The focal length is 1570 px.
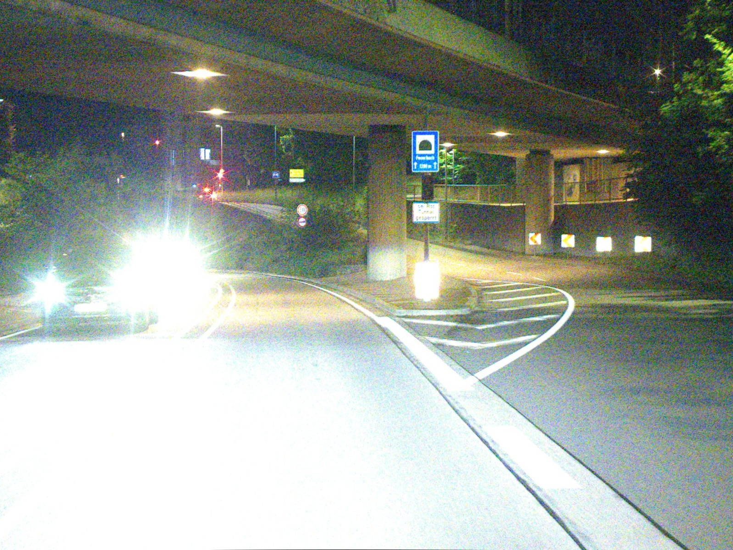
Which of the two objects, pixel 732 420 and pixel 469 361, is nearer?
pixel 732 420

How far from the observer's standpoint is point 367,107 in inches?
1791

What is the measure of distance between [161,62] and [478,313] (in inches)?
328

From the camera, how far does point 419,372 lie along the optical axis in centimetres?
1772

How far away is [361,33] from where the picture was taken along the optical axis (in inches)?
1395

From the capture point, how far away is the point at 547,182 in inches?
2839

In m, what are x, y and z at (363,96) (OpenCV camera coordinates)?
(-0.07, -4.62, 40.79)

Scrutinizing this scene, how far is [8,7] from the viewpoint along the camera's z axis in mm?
23491

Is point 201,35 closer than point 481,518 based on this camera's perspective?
No

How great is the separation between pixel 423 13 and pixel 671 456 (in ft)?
88.2

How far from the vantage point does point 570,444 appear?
11.6 metres

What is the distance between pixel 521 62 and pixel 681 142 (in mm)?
5664

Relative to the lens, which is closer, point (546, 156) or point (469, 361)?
point (469, 361)

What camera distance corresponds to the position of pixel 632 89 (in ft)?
197

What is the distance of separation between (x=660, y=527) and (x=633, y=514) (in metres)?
0.36

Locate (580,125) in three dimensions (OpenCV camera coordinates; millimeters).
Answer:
(8317, -5778, 61106)

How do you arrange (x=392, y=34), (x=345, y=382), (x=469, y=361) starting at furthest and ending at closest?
(x=392, y=34)
(x=469, y=361)
(x=345, y=382)

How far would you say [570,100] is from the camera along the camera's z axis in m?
55.6

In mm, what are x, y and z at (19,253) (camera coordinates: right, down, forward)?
(-9470, -575, 42691)

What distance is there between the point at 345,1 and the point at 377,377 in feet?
50.6

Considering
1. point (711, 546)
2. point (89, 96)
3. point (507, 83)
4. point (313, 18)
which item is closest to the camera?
point (711, 546)

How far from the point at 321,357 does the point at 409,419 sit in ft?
22.5

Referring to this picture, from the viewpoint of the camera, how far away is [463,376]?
56.1ft
